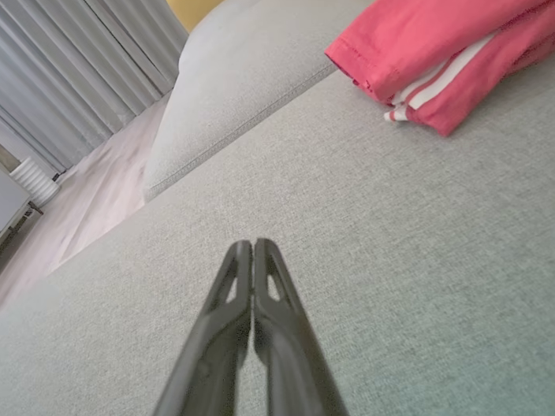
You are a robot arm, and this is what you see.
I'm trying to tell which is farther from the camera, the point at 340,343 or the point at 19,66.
point at 19,66
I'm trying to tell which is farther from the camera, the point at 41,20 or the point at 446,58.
point at 41,20
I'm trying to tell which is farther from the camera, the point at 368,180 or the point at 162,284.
point at 162,284
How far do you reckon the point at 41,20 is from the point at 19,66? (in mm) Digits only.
471
